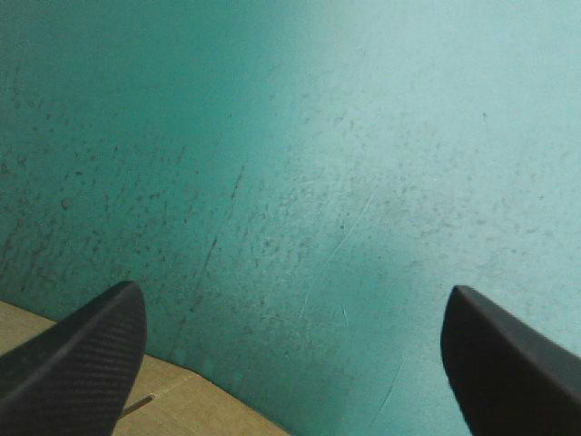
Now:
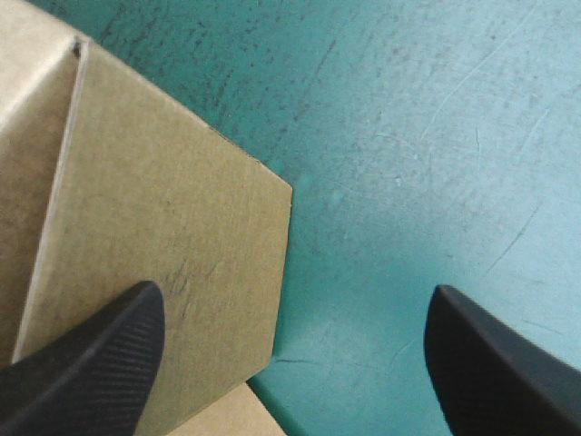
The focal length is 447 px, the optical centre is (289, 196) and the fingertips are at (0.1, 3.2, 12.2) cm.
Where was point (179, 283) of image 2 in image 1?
out of view
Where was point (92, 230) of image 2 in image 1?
out of view
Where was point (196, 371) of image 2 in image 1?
out of view
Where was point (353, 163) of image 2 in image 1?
[247, 344]
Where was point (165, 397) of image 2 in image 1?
out of view
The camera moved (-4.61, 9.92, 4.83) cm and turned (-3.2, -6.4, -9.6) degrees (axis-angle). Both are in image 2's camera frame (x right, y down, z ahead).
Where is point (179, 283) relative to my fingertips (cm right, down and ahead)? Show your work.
Match in image 1: out of view, so can't triangulate
Depth by eye: about 14.2 cm
Right of the camera = (x - centre x) * depth / focal length = (179 - 289) * 14.2 / 447 = -3.5 cm
Down from the camera = (y - centre y) * depth / focal length = (283 - 196) * 14.2 / 447 = 2.8 cm
Offset = (right, down, depth) - fingertips = (-3.5, 2.8, 14.2) - (0.1, 3.2, 12.2) = (-3.6, -0.4, 2.0) cm
Between the fingers? no
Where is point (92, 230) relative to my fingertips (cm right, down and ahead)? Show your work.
Match in image 1: out of view, so can't triangulate
Depth by eye: about 10.3 cm
Right of the camera = (x - centre x) * depth / focal length = (92 - 289) * 10.3 / 447 = -4.5 cm
Down from the camera = (y - centre y) * depth / focal length = (230 - 196) * 10.3 / 447 = 0.8 cm
Offset = (right, down, depth) - fingertips = (-4.5, 0.8, 10.3) - (0.1, 3.2, 12.2) = (-4.6, -2.4, -1.9) cm
Between the fingers? no
